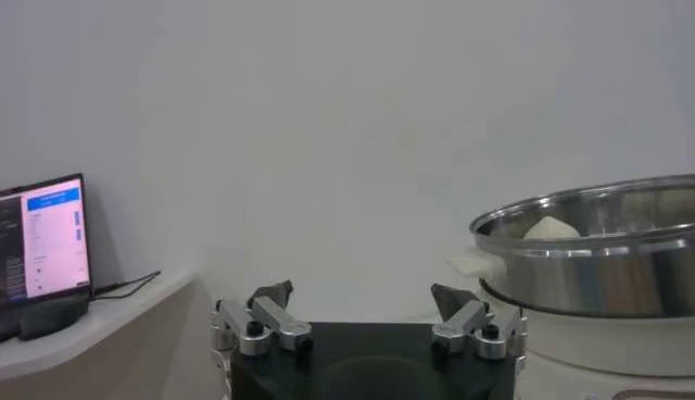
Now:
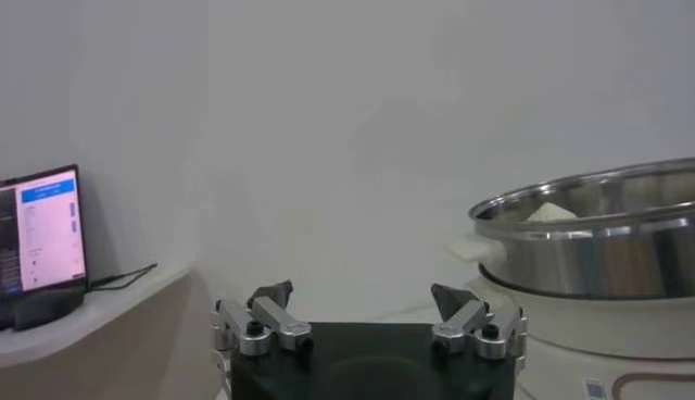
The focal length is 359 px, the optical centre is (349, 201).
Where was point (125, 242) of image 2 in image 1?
[128, 250]
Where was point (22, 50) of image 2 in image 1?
[30, 60]
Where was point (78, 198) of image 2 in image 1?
[83, 206]
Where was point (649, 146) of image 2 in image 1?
[649, 158]
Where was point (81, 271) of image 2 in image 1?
[86, 279]
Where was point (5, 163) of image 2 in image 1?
[12, 171]
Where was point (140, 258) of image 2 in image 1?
[143, 265]
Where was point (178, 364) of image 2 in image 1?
[180, 372]
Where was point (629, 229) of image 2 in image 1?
[627, 250]
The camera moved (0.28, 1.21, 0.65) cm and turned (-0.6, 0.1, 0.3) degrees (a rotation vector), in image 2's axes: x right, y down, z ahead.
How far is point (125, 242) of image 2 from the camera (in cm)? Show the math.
Same point in image 1: (128, 250)
Lens distortion: small
With the camera's turn undone = (128, 250) rotated by (0.6, -0.1, -0.3) degrees = (128, 247)
Parallax in y = 247 − 242 = 5 px, too small to triangulate
Estimated depth ≈ 75.4 cm
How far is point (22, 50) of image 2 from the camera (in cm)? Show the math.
Same point in image 1: (30, 60)
Lens distortion: small
With the camera's turn undone = (30, 60) rotated by (0.6, -0.1, -0.3) degrees = (27, 57)
Parallax in y = 57 − 50 = 7 px, too small to triangulate
Estimated depth ≈ 73.0 cm
